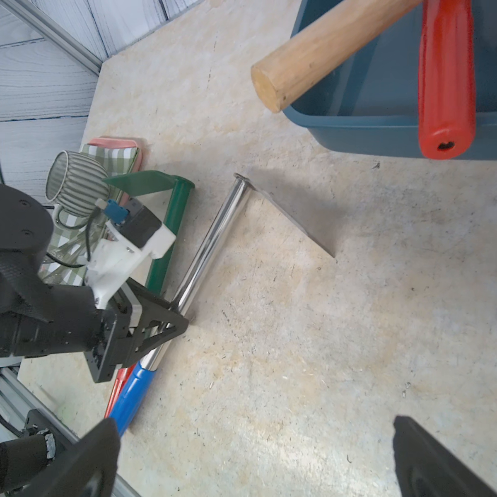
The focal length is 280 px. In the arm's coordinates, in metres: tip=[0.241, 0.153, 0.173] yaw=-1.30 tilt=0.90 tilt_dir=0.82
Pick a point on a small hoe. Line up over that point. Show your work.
Small hoe: pixel (210, 245)
Where the gripper would land: (369, 378)
Gap right in the picture ~ -0.162 m
Gap up in the picture ~ 0.127 m
Picture right, in the arm's axes = (cos(yaw), sin(yaw)) = (cos(-1.30), sin(-1.30)) = (0.267, -0.964)
Picture up, in the arm's axes = (-sin(yaw), cos(yaw)) = (0.964, 0.267)
Move = gap right * picture right + gap up * picture up = -0.162 * (0.267, -0.964) + 0.127 * (0.964, 0.267) = (0.079, 0.190) m
Target = tip + move = (0.241, 0.153) + (0.079, 0.190) = (0.320, 0.343) m
Length of the move = sqrt(0.079**2 + 0.190**2) = 0.206 m
Lined up already (within 0.02 m)? 0.206 >= 0.02, so no
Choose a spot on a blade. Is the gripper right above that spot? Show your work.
Blade: pixel (295, 221)
Where the gripper would land: (369, 378)
Gap right in the picture ~ -0.060 m
Gap up in the picture ~ 0.139 m
Picture right, in the arm's axes = (cos(yaw), sin(yaw)) = (cos(-1.30), sin(-1.30)) = (0.267, -0.964)
Picture up, in the arm's axes = (-sin(yaw), cos(yaw)) = (0.964, 0.267)
Move = gap right * picture right + gap up * picture up = -0.060 * (0.267, -0.964) + 0.139 * (0.964, 0.267) = (0.118, 0.095) m
Target = tip + move = (0.241, 0.153) + (0.118, 0.095) = (0.359, 0.248) m
Length of the move = sqrt(0.118**2 + 0.095**2) = 0.151 m
Lined up (within 0.02 m)? 0.151 >= 0.02, so no
